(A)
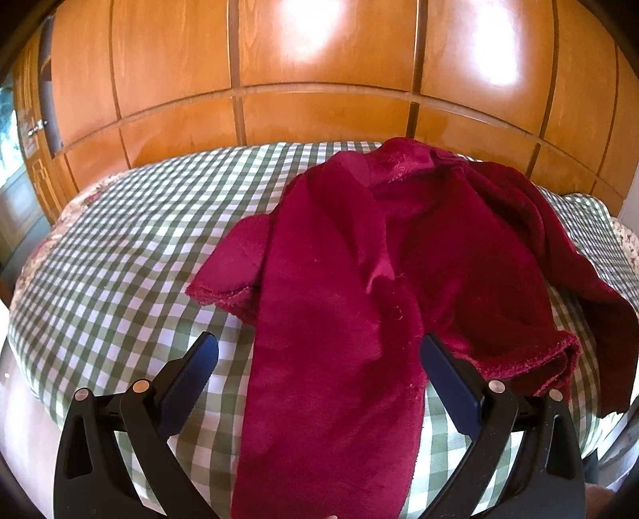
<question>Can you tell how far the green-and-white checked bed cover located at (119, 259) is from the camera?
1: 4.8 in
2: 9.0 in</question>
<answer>2: 9.0 in</answer>
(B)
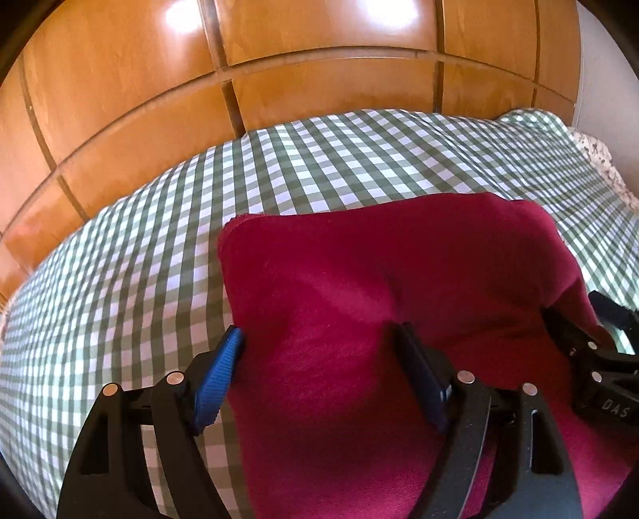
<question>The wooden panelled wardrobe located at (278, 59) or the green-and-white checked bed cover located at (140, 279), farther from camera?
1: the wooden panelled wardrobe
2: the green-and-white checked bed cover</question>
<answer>1: the wooden panelled wardrobe</answer>
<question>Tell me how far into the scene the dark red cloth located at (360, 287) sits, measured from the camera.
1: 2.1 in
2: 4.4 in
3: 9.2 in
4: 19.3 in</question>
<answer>2: 4.4 in</answer>
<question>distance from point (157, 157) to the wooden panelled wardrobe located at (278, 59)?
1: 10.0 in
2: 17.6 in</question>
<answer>1: 10.0 in</answer>
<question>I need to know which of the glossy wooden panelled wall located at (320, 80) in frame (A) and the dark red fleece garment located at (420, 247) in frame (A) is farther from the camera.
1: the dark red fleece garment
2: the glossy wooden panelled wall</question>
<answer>2: the glossy wooden panelled wall</answer>
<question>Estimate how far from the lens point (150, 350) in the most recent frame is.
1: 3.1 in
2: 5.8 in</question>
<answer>2: 5.8 in</answer>
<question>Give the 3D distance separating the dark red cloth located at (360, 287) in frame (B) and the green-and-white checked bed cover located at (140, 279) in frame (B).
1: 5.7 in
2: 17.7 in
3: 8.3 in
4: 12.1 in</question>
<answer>3: 8.3 in</answer>
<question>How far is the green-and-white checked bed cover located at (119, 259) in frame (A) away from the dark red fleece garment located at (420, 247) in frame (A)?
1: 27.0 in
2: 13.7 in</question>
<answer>2: 13.7 in</answer>
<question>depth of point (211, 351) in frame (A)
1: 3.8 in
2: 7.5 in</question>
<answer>1: 3.8 in</answer>
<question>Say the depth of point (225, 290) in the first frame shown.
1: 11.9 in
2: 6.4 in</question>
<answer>2: 6.4 in</answer>
